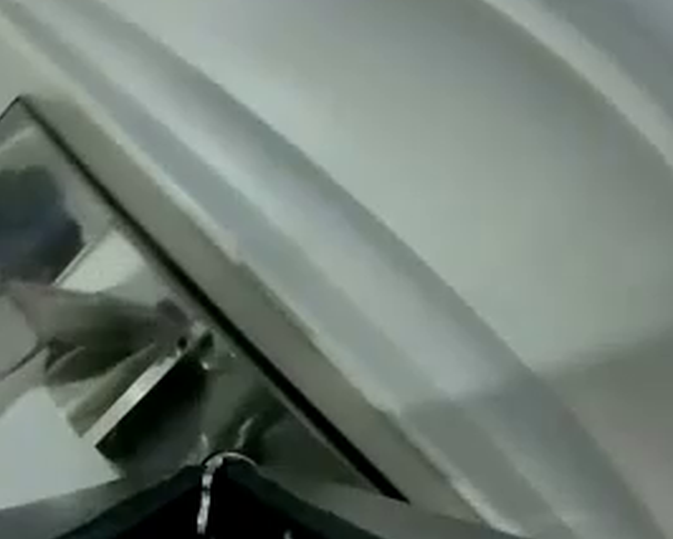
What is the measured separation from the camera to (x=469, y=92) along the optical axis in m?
0.09

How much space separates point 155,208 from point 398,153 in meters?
0.09

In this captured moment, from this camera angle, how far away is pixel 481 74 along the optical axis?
0.09 meters

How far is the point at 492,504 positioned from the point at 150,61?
0.16 metres

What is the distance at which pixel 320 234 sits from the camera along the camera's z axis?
3.85 inches

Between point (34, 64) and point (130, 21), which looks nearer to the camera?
point (130, 21)

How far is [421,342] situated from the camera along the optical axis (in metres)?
0.10

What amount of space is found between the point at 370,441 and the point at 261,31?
0.416 ft

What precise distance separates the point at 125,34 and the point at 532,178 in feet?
0.42

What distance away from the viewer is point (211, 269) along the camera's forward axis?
0.13 meters

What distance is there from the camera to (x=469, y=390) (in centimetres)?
9.4

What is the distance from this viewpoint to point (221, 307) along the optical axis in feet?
0.41

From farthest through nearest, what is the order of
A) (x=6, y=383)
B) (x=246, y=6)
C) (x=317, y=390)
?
1. (x=317, y=390)
2. (x=246, y=6)
3. (x=6, y=383)

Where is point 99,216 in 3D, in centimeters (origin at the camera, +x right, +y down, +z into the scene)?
(-8.5, -2.1, 12.1)

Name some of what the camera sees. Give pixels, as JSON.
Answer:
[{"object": "key", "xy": [206, 479]}]

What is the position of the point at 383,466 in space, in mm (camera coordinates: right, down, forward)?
(17, 62, 118)

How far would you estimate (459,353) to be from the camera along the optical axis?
0.09m

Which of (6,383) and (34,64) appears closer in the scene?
(6,383)
